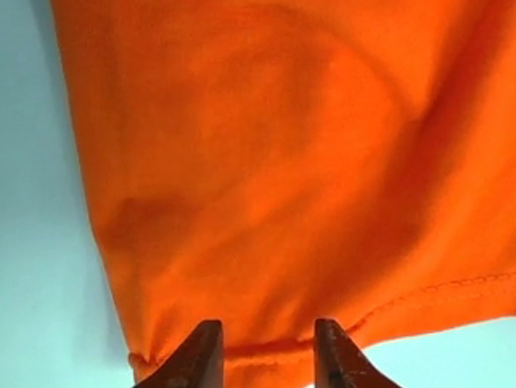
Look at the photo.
If the hand keeps moving straight where it points, how far until the fingertips are level with the orange t-shirt at (373, 92)?
A. 3.1 centimeters B. 2.0 centimeters C. 1.3 centimeters D. 4.7 centimeters
D

Tell me whether the orange t-shirt at (373, 92) is left or right of the end effector.
A. left B. right
B

